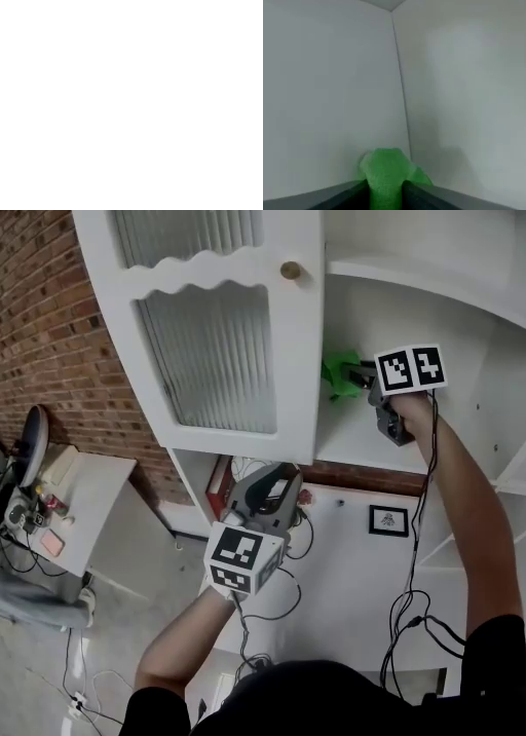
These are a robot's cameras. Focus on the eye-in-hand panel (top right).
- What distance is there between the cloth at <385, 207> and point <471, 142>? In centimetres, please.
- 10.7 centimetres
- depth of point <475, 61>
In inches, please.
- 4.7 inches
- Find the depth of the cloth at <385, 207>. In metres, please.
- 0.087 metres
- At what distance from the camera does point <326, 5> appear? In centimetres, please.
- 11.9 centimetres
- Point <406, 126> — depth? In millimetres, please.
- 190 millimetres
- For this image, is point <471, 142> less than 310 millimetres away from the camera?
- Yes
